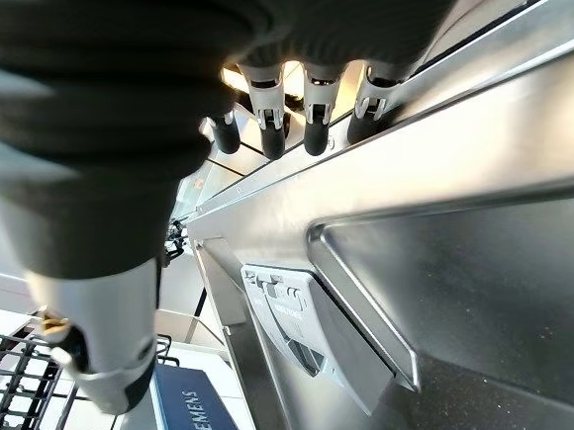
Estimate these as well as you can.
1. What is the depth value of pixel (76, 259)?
About 6.2 centimeters.
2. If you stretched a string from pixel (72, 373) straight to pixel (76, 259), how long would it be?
About 4.0 centimeters.
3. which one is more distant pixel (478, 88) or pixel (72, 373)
Pixel (478, 88).
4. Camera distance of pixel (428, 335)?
About 18.4 centimeters.
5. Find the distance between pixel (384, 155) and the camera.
About 13.6 centimeters.
